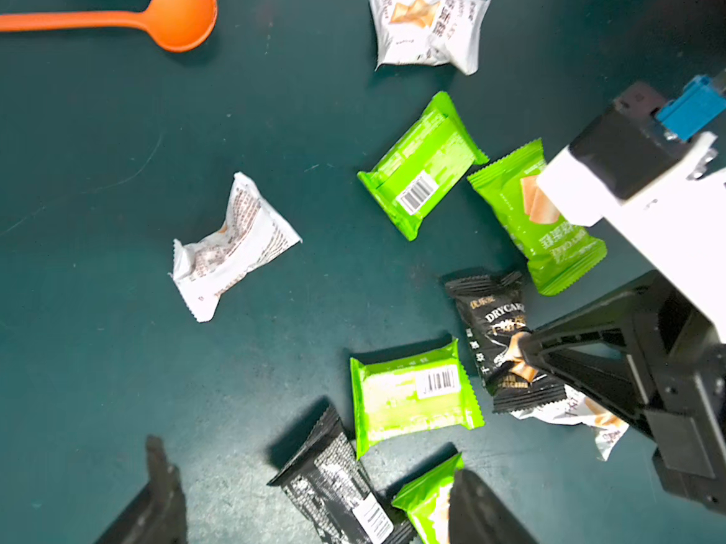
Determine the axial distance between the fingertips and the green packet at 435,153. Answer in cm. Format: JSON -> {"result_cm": 20}
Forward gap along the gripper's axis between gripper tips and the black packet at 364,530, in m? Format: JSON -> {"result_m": 0.08}
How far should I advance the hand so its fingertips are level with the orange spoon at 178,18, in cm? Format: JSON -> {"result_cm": 22}
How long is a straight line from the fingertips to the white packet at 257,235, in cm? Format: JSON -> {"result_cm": 15}
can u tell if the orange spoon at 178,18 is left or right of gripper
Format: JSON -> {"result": "left"}
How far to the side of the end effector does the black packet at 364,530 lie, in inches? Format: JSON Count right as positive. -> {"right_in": 1}
